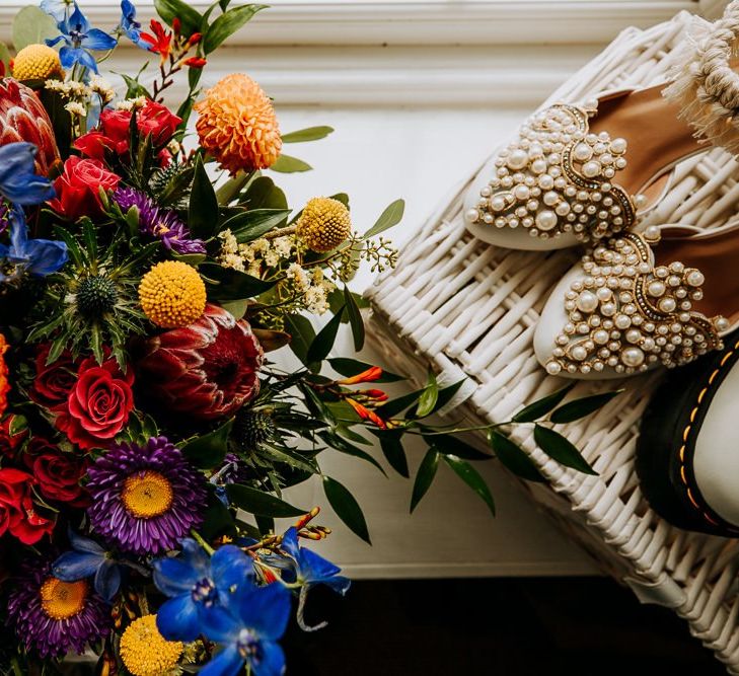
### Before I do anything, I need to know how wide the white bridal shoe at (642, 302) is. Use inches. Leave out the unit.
3.7

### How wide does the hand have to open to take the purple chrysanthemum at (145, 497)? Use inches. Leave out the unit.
2.5

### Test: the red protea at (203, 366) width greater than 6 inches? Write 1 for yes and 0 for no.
0

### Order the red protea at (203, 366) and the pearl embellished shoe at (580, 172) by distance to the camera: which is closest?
red protea

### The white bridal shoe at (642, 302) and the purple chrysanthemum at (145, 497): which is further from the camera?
white bridal shoe

